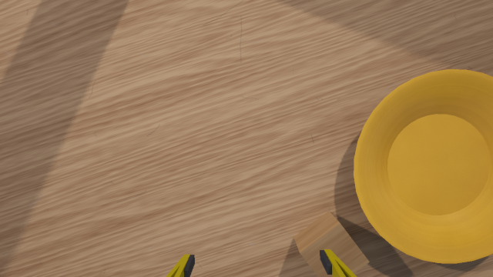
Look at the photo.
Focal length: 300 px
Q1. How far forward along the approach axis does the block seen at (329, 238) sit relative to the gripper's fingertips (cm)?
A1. 6.2 centimetres.

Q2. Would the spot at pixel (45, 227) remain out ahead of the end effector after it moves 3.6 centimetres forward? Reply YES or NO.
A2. YES.

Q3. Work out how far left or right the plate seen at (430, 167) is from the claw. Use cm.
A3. 13.6 centimetres to the right.

